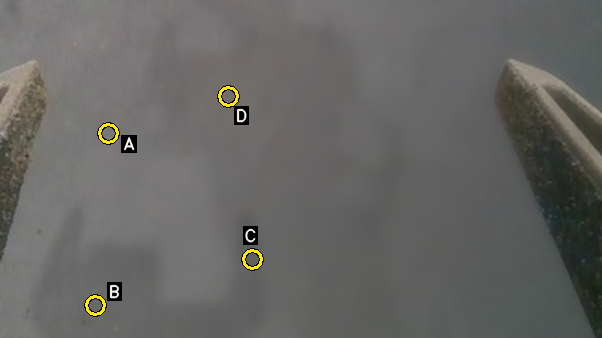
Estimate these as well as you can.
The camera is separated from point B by 34 centimeters.
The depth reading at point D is 37 centimeters.
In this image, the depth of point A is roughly 35 centimeters.
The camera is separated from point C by 37 centimeters.
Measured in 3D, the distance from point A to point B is 10 centimeters.
